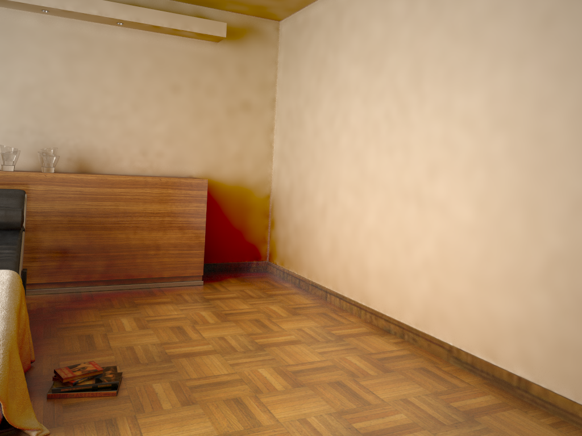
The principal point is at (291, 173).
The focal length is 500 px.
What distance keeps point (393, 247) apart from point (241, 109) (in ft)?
7.30

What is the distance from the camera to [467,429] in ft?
6.65

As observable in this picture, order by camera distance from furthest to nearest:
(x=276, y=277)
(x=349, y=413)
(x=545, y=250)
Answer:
(x=276, y=277)
(x=545, y=250)
(x=349, y=413)

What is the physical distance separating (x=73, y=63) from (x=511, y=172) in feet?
11.4

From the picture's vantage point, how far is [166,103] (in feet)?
14.8

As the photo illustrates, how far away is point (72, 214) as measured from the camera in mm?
3775

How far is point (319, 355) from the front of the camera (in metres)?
2.76

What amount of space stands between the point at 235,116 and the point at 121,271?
1.75m

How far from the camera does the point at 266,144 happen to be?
4.94 meters

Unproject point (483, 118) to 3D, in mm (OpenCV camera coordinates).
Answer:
(1004, -282, 2620)

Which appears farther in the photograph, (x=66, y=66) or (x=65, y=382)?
(x=66, y=66)

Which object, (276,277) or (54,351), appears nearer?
(54,351)

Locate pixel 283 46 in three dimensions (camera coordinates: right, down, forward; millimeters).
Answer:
(-69, -1229, 4867)

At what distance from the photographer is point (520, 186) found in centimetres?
240

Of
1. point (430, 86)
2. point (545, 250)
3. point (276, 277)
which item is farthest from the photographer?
point (276, 277)

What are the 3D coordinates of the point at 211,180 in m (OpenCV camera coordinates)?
(-0.75, 0.07, 4.70)

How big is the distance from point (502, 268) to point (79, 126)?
340 cm

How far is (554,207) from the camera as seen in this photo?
2237 mm

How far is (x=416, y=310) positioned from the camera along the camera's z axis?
302 centimetres

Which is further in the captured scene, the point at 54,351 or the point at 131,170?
the point at 131,170

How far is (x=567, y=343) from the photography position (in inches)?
84.8

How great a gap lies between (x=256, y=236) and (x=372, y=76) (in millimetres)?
2113

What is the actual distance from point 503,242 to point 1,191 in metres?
2.92
